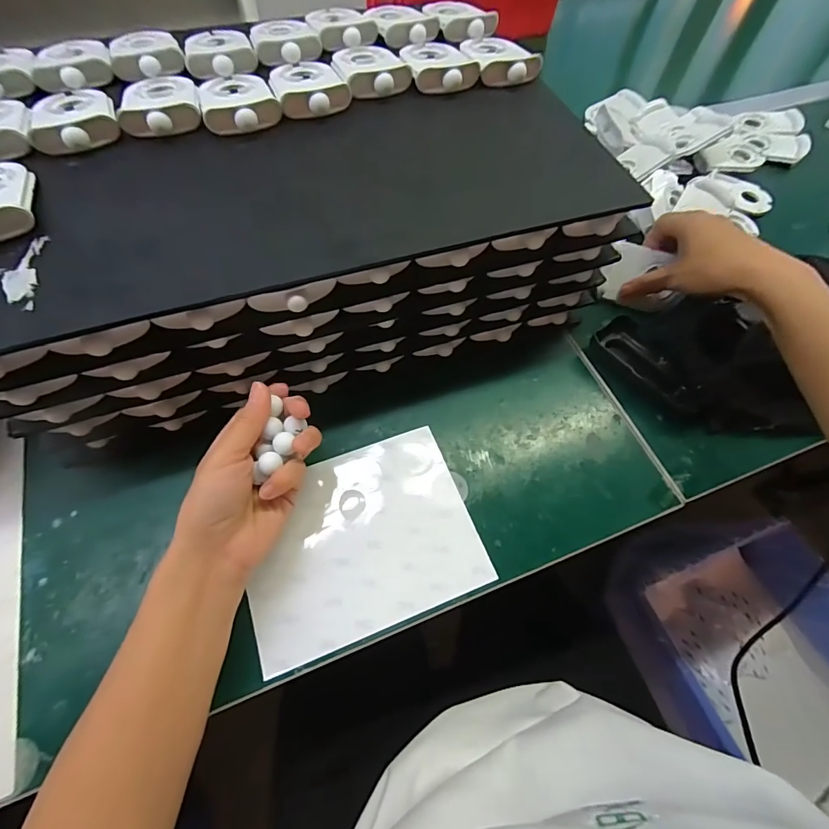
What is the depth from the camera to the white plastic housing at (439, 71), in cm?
37.9
